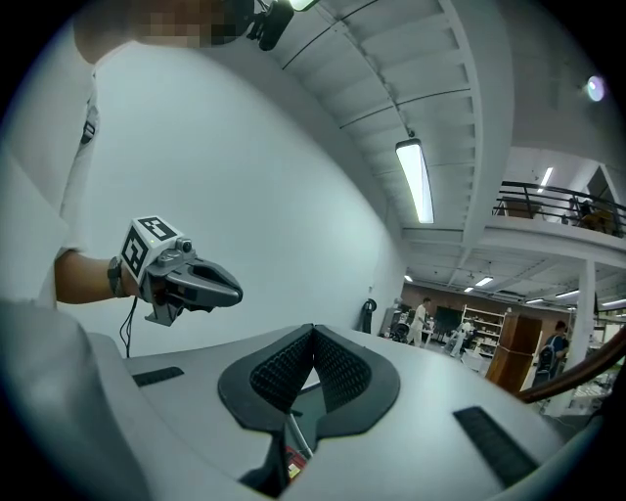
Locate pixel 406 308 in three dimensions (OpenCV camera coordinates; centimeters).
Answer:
(378.4, 232.0, 520.0)

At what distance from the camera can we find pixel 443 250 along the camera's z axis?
2847mm

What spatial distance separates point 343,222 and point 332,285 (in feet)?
1.84

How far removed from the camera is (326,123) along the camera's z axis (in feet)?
3.30

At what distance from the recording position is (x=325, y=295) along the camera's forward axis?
1216 millimetres

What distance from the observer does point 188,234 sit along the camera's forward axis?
1.778 ft

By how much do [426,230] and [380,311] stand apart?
1705 millimetres

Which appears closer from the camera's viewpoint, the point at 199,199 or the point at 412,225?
the point at 199,199

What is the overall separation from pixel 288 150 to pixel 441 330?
6878mm

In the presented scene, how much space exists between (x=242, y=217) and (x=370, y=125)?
4.329 feet

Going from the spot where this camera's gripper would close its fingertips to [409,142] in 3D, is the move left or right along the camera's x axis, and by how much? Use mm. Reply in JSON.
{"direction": "right", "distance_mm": 666}

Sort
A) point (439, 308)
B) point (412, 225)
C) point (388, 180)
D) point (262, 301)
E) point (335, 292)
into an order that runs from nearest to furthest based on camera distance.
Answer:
point (262, 301), point (335, 292), point (388, 180), point (412, 225), point (439, 308)

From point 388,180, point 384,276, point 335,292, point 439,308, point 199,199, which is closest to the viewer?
point 199,199

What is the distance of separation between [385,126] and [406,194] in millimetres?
1009

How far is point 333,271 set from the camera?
4.088 feet

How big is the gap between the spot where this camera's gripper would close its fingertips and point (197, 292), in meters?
0.14

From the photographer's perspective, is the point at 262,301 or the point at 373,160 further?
the point at 373,160

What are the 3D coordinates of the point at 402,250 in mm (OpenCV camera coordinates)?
(1783, -16, 2688)

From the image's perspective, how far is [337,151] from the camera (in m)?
1.13

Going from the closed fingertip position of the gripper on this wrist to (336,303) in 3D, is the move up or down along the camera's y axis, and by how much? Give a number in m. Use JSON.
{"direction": "down", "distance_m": 0.442}

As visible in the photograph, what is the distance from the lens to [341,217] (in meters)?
1.25

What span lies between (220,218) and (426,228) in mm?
3041

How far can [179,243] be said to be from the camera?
0.16 m

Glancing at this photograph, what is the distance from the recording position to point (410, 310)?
4351 millimetres

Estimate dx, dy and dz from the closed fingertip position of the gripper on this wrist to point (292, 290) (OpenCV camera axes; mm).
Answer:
(-133, 209, 874)

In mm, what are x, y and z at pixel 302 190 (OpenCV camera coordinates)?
(-72, -413, 942)

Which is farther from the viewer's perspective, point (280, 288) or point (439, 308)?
point (439, 308)
